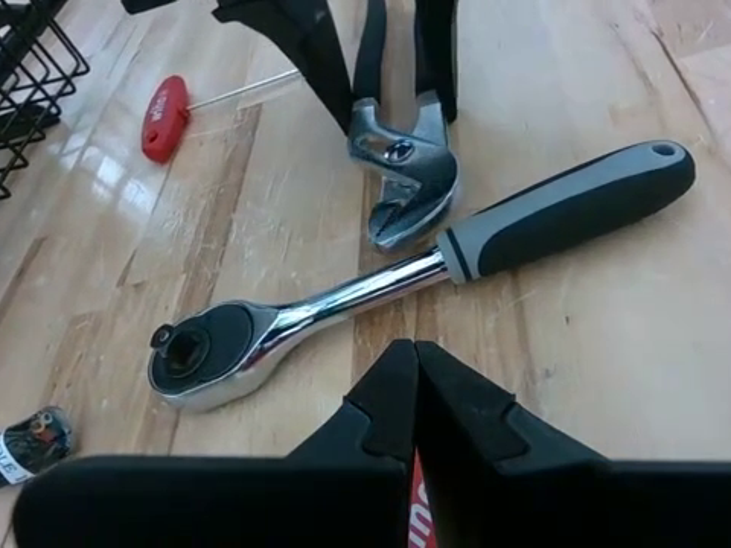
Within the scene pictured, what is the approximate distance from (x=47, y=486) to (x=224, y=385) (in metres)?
0.141

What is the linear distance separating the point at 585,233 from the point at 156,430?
0.169m

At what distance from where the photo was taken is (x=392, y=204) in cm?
19.3

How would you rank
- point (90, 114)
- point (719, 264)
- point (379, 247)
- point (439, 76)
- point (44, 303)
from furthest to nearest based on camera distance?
point (90, 114), point (44, 303), point (439, 76), point (379, 247), point (719, 264)

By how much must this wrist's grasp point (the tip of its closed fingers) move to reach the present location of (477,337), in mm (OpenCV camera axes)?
(26, 1, 53)

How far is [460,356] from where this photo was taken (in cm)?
16.0

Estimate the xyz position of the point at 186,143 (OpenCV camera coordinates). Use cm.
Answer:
(-10.9, -7.9, 30.0)

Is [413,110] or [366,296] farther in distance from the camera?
[413,110]

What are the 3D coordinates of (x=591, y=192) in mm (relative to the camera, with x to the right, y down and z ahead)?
(69, -25, 150)

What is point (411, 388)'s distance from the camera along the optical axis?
7.9 centimetres

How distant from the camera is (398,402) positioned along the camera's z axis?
74 mm

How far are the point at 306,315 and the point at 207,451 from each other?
60 millimetres

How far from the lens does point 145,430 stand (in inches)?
7.48

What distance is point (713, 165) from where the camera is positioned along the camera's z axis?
0.166 metres

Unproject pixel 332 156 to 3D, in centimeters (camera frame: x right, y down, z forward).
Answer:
(-1.6, -5.8, 24.2)

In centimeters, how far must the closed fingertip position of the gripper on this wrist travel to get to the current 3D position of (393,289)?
6.2

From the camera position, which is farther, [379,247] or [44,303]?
[44,303]

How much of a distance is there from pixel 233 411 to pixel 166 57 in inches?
12.66

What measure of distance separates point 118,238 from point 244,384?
146mm

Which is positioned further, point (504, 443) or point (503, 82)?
point (503, 82)

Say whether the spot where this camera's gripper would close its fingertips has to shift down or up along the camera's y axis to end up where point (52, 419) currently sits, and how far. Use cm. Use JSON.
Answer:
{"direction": "down", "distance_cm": 3.7}

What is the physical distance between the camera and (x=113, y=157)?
32.5 centimetres

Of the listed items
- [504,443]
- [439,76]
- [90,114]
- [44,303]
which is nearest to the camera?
[504,443]

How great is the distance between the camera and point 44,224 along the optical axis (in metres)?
0.309

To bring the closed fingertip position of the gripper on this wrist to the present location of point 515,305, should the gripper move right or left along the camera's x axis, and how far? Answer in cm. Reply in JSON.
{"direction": "right", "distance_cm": 3.9}

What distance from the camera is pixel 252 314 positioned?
0.176m

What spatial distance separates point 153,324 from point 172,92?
0.167m
